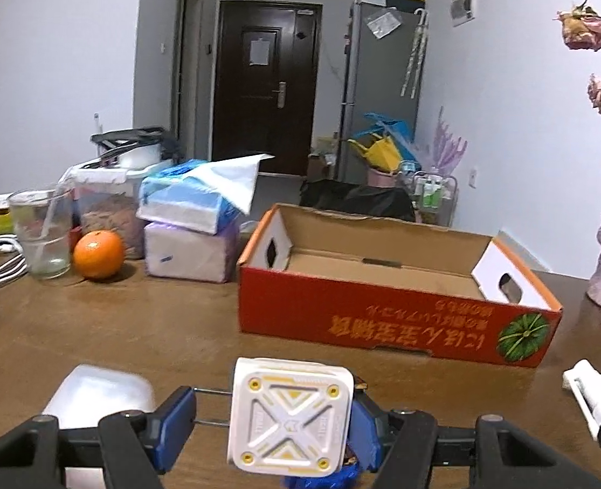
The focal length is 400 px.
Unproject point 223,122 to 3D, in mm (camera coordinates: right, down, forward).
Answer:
(-872, -1443, 4545)

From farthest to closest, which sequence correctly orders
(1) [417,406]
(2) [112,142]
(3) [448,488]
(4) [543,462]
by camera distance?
(2) [112,142] → (1) [417,406] → (3) [448,488] → (4) [543,462]

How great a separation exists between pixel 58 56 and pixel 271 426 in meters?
3.013

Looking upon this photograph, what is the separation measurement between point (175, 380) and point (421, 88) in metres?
2.978

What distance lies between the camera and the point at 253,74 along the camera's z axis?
171.15 inches

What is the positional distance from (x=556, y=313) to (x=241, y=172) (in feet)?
1.266

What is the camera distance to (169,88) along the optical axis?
10.253ft

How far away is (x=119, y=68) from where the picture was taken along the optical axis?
2.304m

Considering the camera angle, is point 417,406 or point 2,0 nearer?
point 417,406

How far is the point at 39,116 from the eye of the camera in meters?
2.354

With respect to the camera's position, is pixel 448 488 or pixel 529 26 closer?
pixel 448 488

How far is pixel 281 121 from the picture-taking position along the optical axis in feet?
14.908

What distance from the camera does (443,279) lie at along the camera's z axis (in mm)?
547

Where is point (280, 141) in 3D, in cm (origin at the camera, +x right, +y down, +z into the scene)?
(-22.6, -121.3, 462.7)

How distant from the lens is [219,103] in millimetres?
4466

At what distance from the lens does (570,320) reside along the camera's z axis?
47.8cm

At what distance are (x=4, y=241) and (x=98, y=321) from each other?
30.1 centimetres
